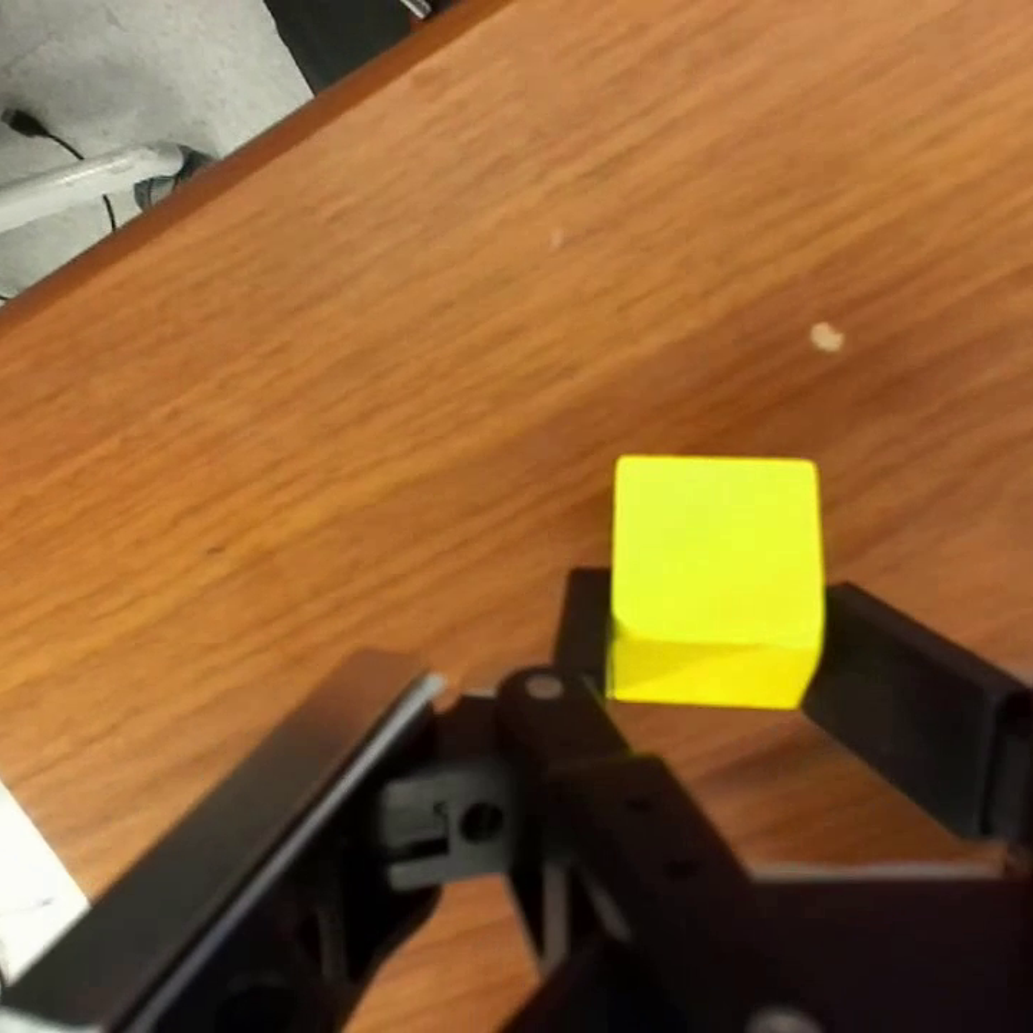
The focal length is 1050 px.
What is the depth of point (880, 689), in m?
0.136
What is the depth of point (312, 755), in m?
0.109
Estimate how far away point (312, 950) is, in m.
0.093
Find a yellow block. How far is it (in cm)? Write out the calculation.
Location: (718, 547)
Endpoints: (713, 707), (722, 457)
Size in pixels = sqrt((722 - 713)^2 + (707 - 457)^2) = 250 px
True size: about 3.7 cm
Depth = focal length * true size / size in pixels = 1050 * 3.7 / 250 = 15.5 cm
